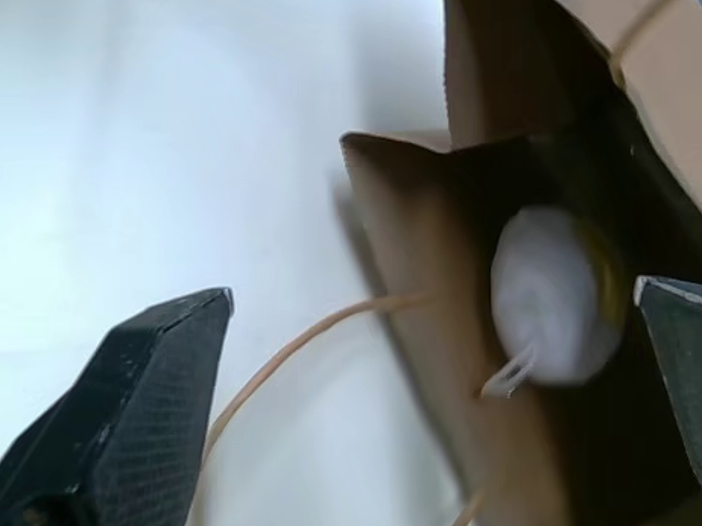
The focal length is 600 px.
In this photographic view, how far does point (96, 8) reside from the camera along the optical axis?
0.23 meters

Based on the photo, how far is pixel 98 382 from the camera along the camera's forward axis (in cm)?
6.8

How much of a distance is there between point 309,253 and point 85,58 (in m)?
0.11

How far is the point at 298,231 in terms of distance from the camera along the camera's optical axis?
0.23m

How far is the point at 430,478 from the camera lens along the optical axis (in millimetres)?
211

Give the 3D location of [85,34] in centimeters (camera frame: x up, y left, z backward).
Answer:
(8.7, 10.1, -22.9)

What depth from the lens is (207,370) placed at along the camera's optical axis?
93mm

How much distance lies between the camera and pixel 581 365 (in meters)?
0.20

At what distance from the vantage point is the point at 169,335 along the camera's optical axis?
78 millimetres

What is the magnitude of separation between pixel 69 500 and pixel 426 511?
0.17 m

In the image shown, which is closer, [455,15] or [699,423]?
[699,423]

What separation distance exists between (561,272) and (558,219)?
0.02 metres

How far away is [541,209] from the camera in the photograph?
22.4 cm

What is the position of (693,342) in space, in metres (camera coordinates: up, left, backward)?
(-0.011, -0.048, -0.082)

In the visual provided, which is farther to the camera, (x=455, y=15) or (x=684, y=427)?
(x=455, y=15)

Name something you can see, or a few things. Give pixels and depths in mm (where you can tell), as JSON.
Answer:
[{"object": "bag", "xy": [509, 73]}, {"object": "white egg plush", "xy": [553, 294], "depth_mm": 206}]

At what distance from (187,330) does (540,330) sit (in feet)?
0.49
